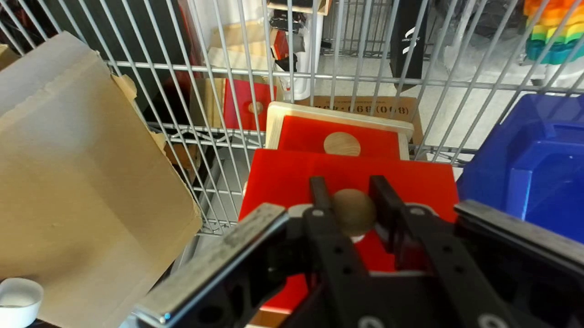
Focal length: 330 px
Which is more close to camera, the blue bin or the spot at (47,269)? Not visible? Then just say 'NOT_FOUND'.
The blue bin
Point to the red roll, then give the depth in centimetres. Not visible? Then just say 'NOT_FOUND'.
NOT_FOUND
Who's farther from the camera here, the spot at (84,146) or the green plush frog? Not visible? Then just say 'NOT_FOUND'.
NOT_FOUND
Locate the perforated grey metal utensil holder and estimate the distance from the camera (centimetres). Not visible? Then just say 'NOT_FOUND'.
NOT_FOUND
